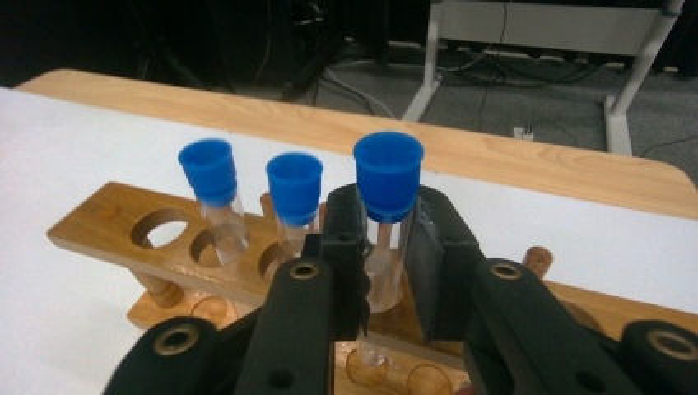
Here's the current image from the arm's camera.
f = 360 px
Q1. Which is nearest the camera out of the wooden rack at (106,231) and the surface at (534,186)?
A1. the wooden rack at (106,231)

